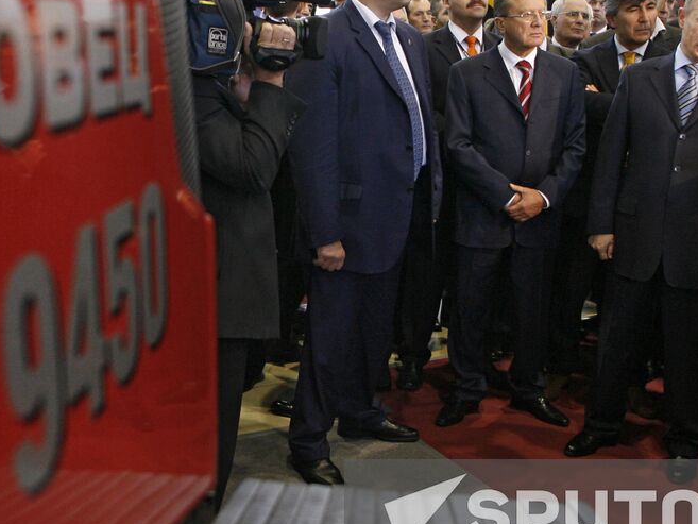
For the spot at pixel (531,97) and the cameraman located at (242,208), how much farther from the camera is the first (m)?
1.16
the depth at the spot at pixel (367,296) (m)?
3.60
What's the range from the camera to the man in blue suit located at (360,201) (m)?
3.45
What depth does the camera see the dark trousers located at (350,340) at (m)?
3.55
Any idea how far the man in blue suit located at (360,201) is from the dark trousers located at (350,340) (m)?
0.49
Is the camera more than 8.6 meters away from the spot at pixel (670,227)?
No.
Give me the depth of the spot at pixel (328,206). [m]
3.32
